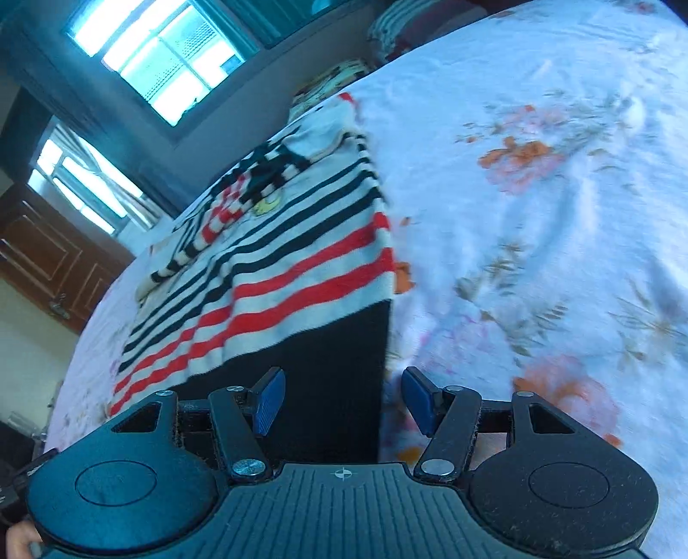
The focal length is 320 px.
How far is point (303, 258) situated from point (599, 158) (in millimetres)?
270

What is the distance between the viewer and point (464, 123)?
0.907 feet

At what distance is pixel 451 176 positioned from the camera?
0.815ft

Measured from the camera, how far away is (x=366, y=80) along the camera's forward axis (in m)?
0.526

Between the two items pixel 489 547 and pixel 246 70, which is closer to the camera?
pixel 489 547

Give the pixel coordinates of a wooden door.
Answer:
[47, 262]

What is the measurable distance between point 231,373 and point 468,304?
197 mm

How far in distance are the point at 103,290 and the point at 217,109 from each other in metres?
1.602

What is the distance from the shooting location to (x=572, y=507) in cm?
3.8

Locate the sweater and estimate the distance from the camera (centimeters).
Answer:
[293, 258], 30.2 centimeters

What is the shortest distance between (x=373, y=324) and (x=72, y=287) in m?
2.538

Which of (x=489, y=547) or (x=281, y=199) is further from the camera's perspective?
(x=281, y=199)

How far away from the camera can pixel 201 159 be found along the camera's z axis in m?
1.803

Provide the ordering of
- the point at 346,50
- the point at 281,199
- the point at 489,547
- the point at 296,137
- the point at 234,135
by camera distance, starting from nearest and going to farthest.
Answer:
1. the point at 489,547
2. the point at 281,199
3. the point at 296,137
4. the point at 346,50
5. the point at 234,135

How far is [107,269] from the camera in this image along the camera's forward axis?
6.763 feet

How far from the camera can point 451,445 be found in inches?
2.56

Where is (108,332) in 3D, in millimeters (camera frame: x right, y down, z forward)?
(-560, 78, 602)

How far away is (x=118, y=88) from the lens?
1.314 meters

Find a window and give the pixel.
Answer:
[164, 56]

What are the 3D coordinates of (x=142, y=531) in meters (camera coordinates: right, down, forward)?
(-0.033, 0.038, 0.034)
